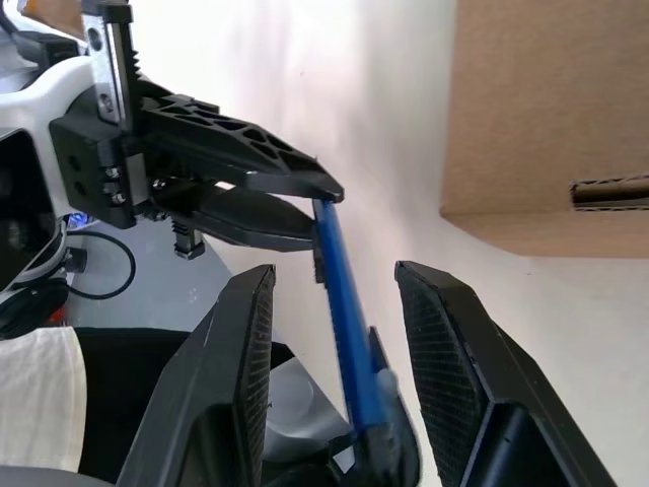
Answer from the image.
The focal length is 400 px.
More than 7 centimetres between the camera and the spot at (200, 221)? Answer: yes
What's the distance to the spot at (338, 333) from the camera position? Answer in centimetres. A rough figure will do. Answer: ~9 centimetres
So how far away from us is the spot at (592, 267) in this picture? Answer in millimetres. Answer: ~132 millimetres
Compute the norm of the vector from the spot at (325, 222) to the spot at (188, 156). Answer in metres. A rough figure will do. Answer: ~0.05 metres
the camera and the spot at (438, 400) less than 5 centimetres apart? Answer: no
